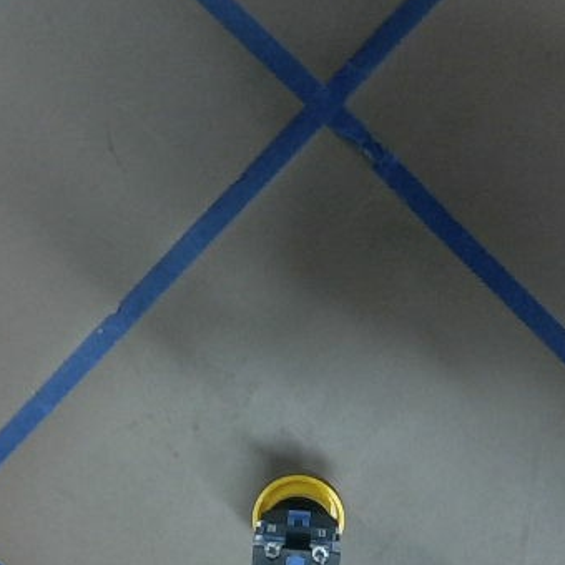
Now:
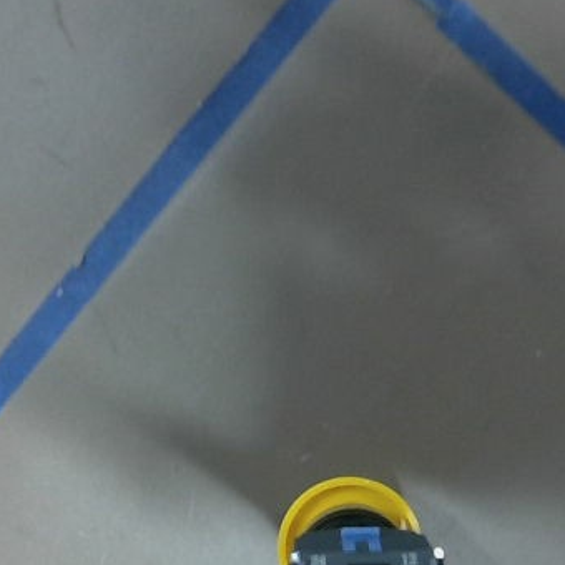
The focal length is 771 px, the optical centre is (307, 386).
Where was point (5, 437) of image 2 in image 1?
[56, 428]
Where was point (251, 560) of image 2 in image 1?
[224, 522]
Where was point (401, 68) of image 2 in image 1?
[347, 193]
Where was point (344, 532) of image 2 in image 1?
[290, 513]
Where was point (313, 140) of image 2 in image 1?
[283, 238]
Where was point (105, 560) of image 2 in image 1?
[122, 517]
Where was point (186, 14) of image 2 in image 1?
[200, 144]
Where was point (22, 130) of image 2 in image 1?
[79, 216]
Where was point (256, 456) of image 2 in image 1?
[232, 451]
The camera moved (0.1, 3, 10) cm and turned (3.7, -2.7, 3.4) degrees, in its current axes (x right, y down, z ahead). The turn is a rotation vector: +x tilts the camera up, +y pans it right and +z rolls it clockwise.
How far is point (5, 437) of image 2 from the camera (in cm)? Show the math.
In image 1: (56, 428)
Lens distortion: small
Corrected for the turn = (56, 428) rotated by (-3.7, 2.7, -3.4) degrees = (99, 491)
Parallax in x = 99 - 5 = 94 px
Pixels from centre = 99 - 307 = -208 px
Depth = (focal length * move right - pixels from centre * move ahead) / parallax = (771 * 0.1 - (-208) * 10) / 94 = (77.1 - (-2080)) / 94 = 2157.1 / 94 = 22.9 cm
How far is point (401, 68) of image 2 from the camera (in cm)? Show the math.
In image 1: (347, 193)
Lens distortion: small
Corrected for the turn = (347, 193) rotated by (-3.7, 2.7, -3.4) degrees = (373, 242)
Parallax in y = 242 - 68 = 174 px
Pixels from centre = 242 - 386 = -144 px
Depth = (focal length * move down - pixels from centre * move ahead) / parallax = (771 * 3 - (-144) * 10) / 174 = (2313 - (-1440)) / 174 = 3753 / 174 = 21.6 cm
